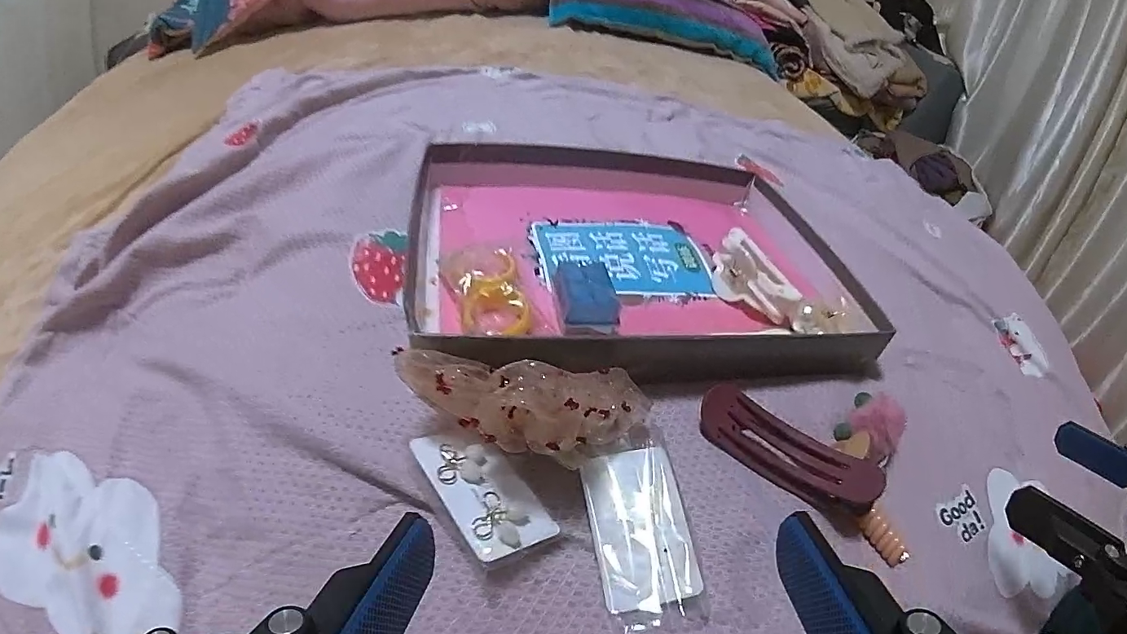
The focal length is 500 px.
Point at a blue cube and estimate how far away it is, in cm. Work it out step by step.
Position in the image: (587, 293)
Endpoints: (556, 297), (618, 297)
Apparent size = 618 - 556 = 62 px
Real size ≈ 3.4 cm
Distance = focal length × real size / apparent size = 500 × 3.4 / 62 = 27.4 cm
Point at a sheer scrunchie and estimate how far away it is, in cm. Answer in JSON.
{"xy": [530, 395], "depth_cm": 17.1}
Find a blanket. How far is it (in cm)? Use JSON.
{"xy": [237, 379], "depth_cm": 21.2}
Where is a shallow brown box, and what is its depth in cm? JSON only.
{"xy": [653, 346], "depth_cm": 24.4}
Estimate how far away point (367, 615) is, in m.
0.076
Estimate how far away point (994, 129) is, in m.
1.247
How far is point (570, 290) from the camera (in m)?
0.271
